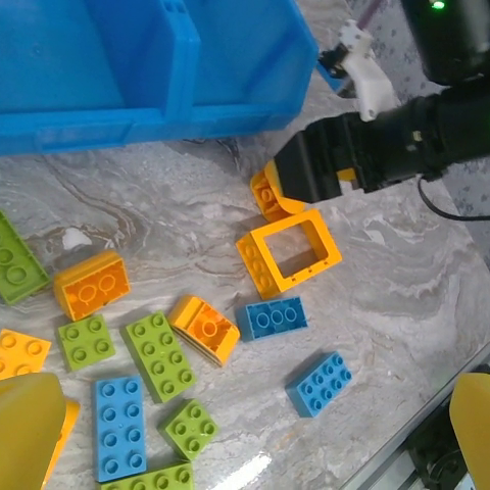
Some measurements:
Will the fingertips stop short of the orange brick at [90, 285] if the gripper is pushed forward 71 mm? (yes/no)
Yes.
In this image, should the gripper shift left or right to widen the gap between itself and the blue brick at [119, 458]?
Right.
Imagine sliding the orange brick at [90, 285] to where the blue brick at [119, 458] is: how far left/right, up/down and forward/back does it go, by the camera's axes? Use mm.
Right by 27 mm; down by 114 mm; back by 20 mm.
